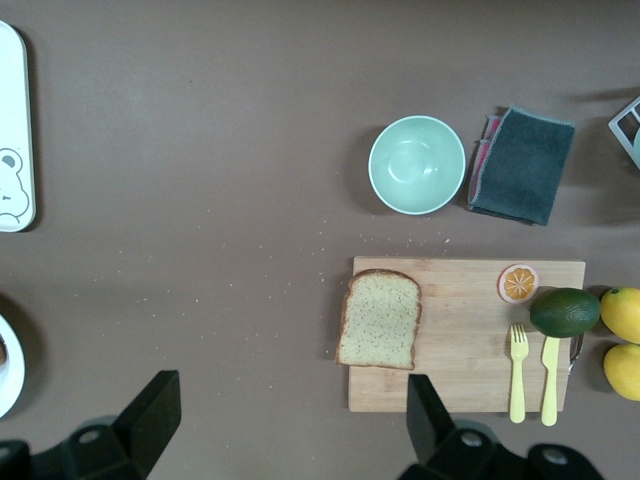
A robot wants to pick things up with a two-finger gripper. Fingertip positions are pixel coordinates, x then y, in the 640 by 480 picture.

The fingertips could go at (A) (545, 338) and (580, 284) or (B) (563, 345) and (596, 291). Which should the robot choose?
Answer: A

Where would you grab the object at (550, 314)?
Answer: [[541, 337], [581, 283]]

